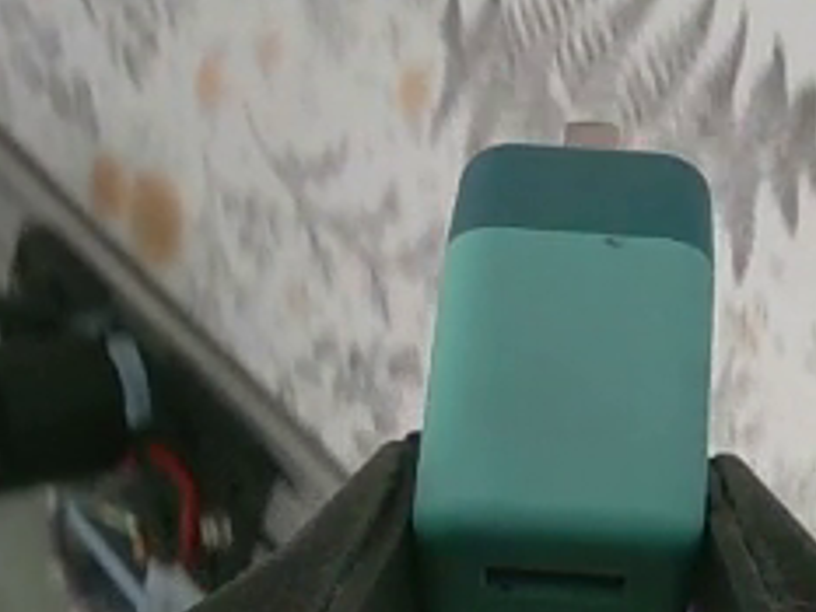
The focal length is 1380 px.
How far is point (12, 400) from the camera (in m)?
0.508
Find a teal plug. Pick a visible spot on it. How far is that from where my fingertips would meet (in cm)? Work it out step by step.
Where the fingertips would meet: pixel (561, 476), depth ≈ 14.9 cm
Teal plug: pixel (565, 407), depth ≈ 12.6 cm
Ahead = object depth - fingertip depth = 12.6 - 14.9 = -2.3 cm
Right of the fingertips ≈ 0.1 cm
Down from the fingertips ≈ -0.9 cm
Straight-line distance = √(ahead² + right² + down²) = √((-2.3)² + 0.1² + (-0.9)²) = 2.5 cm
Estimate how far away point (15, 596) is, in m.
0.672
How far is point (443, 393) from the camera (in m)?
0.126
